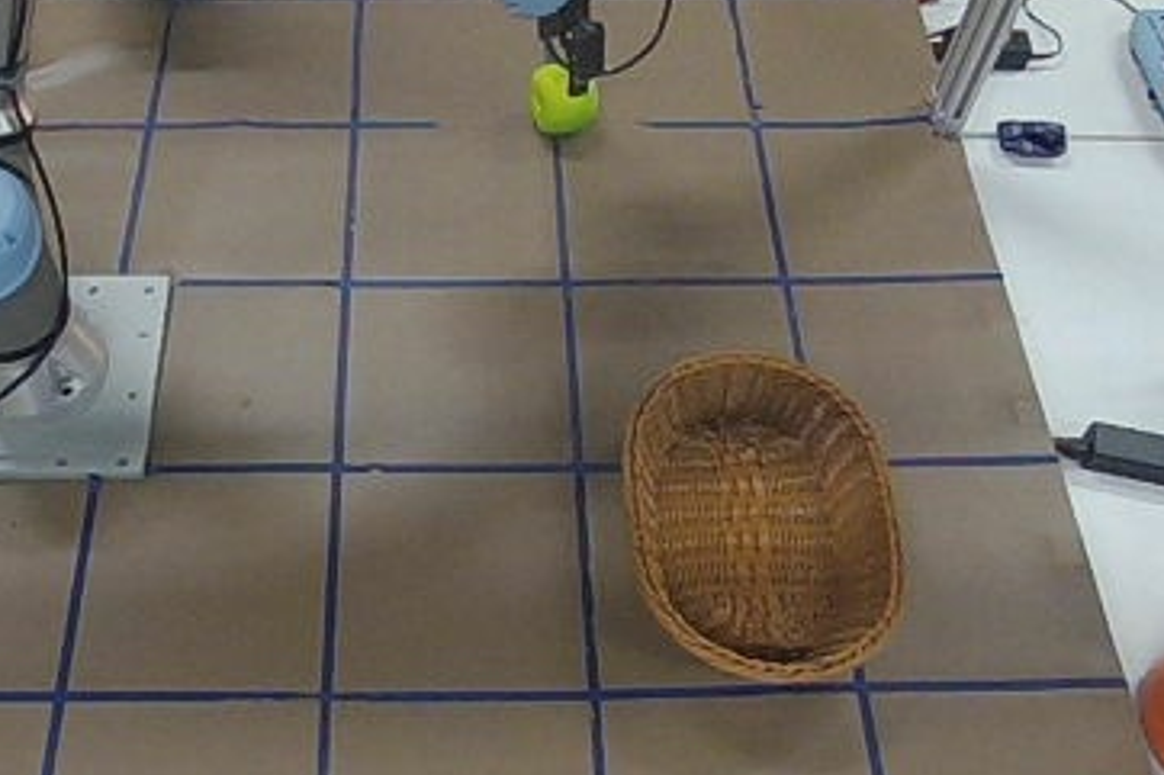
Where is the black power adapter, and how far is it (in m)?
(1101, 445), 1.261 m
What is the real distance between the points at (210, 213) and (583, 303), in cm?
43.7
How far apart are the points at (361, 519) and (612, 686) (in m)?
0.29
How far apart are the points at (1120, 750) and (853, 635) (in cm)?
25.6
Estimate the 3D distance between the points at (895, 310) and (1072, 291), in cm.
27.7
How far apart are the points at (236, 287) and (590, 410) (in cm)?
41.2
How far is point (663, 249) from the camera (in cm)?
132.2
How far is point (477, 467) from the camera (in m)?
1.19
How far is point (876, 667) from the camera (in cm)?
106.4
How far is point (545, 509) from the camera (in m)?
1.16
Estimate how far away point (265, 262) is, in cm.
131.8
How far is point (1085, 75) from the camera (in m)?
1.57
